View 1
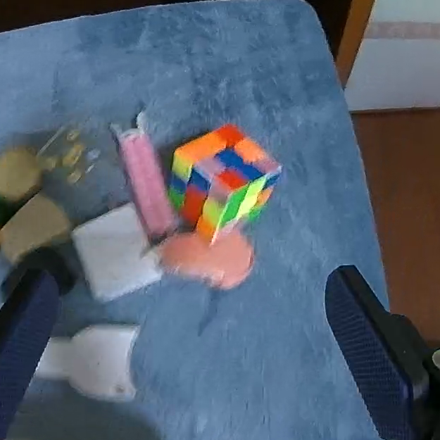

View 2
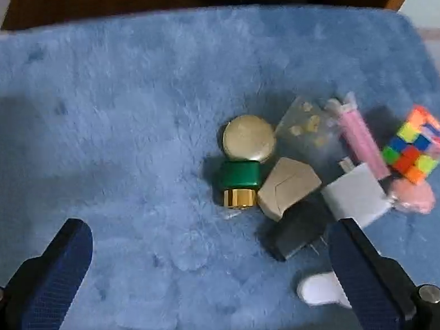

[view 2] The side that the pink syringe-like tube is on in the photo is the right.
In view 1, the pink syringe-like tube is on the left.
